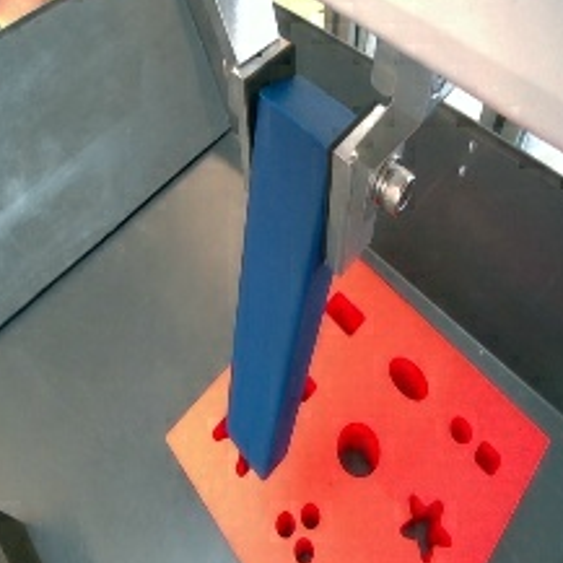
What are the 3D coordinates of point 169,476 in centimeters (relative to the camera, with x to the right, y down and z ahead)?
(-10.4, 13.7, 37.6)

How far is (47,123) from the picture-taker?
48.8 cm

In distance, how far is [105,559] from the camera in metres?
0.346

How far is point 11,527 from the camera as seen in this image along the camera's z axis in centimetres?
33.7

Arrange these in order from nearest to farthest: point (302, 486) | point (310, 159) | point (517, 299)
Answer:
1. point (310, 159)
2. point (302, 486)
3. point (517, 299)

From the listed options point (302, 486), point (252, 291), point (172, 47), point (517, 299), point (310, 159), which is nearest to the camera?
point (310, 159)

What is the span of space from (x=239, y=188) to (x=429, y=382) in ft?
1.015

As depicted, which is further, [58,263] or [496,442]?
[58,263]

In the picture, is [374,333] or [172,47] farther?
[172,47]

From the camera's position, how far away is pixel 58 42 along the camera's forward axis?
1.628 ft

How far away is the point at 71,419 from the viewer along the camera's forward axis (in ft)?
1.332

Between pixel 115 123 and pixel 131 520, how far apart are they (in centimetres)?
36.2

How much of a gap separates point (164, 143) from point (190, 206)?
0.078 m

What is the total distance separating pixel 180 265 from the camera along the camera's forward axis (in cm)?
48.8

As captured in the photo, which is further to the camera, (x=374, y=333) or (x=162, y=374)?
(x=162, y=374)

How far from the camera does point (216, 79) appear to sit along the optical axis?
0.579m

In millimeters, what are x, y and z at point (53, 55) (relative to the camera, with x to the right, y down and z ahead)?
(-278, -206, 494)

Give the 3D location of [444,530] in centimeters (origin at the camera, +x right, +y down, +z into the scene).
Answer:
(12.4, 14.1, 30.0)

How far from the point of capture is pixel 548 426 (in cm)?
37.8

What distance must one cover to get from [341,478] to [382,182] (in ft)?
0.812

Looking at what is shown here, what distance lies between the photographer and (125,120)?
0.528 metres

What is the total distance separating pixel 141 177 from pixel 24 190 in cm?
13.4

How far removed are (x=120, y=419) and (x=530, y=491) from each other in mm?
389
